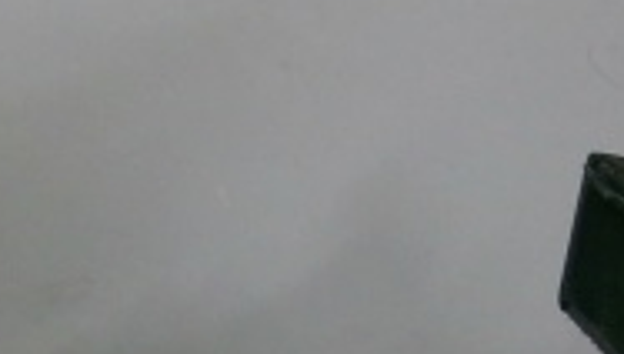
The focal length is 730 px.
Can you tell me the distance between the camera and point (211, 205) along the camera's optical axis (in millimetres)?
149

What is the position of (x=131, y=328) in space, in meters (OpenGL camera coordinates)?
(-0.034, -0.028, -0.131)

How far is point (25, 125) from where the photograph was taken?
150 millimetres

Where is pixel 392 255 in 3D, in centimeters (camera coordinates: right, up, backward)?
(1.6, -1.6, -15.1)

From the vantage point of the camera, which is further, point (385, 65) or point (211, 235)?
point (385, 65)

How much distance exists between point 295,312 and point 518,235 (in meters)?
0.053

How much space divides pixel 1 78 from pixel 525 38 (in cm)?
12.8

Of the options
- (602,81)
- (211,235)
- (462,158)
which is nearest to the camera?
(211,235)

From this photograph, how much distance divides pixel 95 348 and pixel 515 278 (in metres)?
0.086

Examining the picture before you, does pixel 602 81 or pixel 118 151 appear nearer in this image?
pixel 118 151

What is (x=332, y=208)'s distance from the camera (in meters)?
0.154

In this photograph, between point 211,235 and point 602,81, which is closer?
point 211,235

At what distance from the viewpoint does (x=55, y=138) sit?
150 millimetres

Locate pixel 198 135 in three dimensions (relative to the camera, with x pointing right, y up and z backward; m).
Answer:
(-0.025, 0.009, -0.157)

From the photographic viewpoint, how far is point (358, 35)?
0.182 meters

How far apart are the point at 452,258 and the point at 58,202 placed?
8.2cm

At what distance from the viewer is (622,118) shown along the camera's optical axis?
0.184 metres

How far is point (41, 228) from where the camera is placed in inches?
5.44

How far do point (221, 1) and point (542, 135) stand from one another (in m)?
0.083

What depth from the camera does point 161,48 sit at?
0.168 m

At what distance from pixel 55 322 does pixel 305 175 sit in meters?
0.060

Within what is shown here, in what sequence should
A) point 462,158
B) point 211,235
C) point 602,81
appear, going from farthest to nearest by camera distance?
point 602,81, point 462,158, point 211,235

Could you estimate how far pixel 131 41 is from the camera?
0.551 ft
